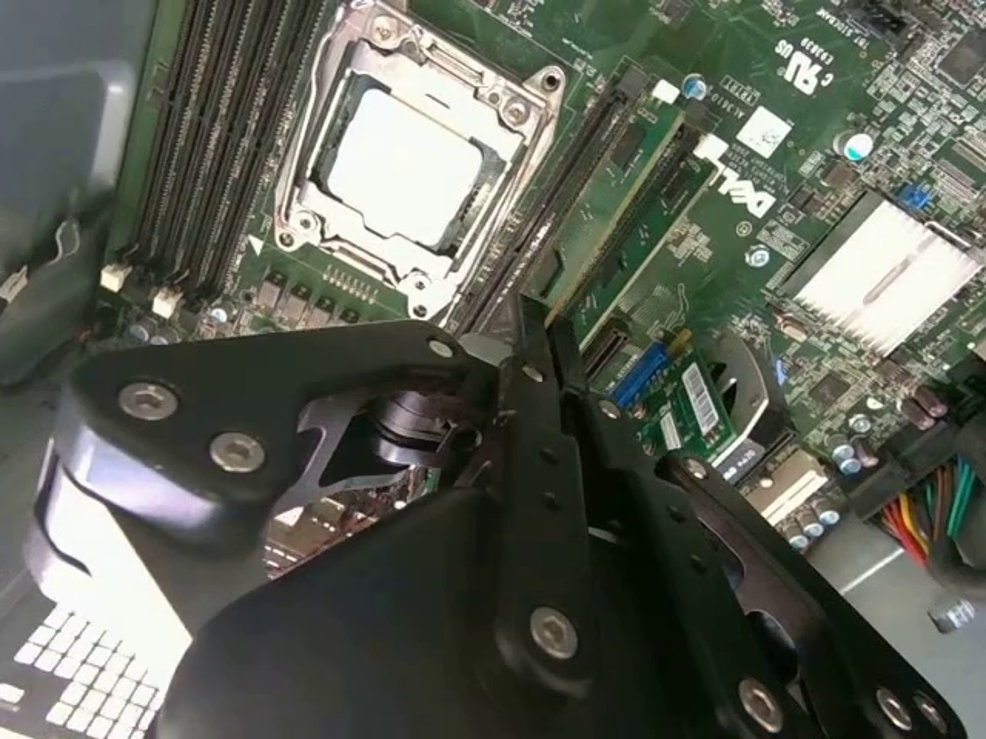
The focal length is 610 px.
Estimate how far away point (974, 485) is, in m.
0.218
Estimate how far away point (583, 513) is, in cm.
8.7
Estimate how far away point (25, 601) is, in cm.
19.7
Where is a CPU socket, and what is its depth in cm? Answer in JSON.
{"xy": [416, 150], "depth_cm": 19.8}
